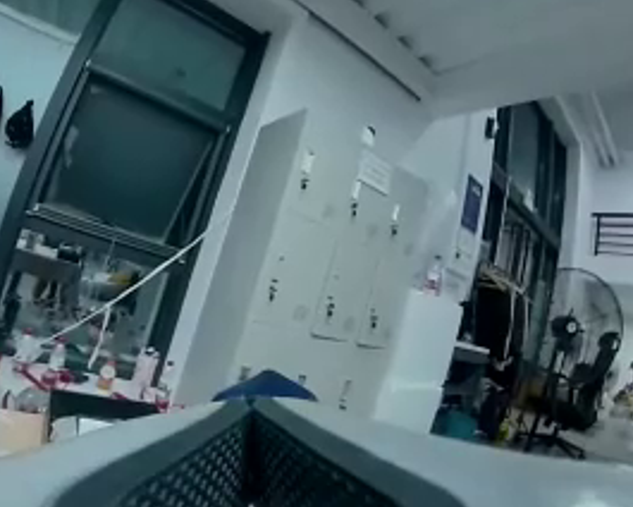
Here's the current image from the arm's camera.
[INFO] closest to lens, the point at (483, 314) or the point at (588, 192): The point at (483, 314)
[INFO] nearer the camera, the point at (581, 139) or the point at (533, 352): The point at (533, 352)
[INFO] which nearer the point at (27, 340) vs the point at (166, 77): The point at (27, 340)
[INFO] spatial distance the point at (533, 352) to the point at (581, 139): 4.48 m
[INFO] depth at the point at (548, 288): 5.39 m
